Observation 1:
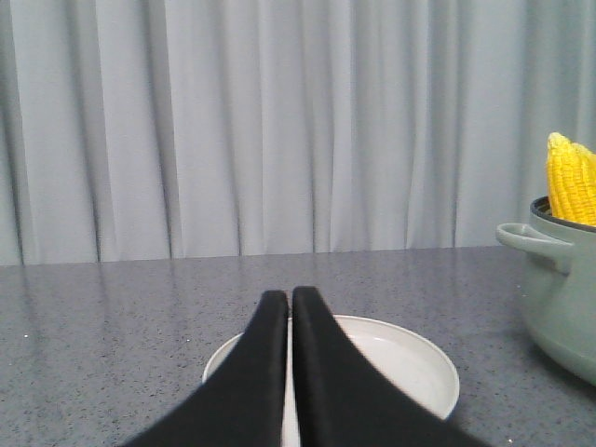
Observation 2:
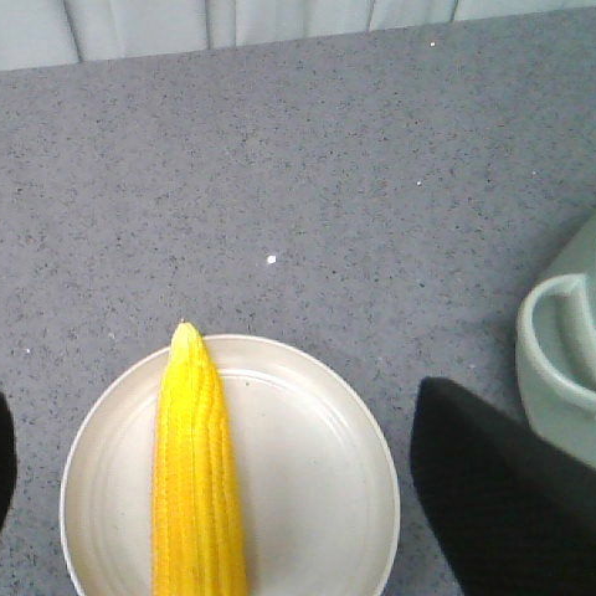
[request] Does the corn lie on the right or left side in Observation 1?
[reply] right
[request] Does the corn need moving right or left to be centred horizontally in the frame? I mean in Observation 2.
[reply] right
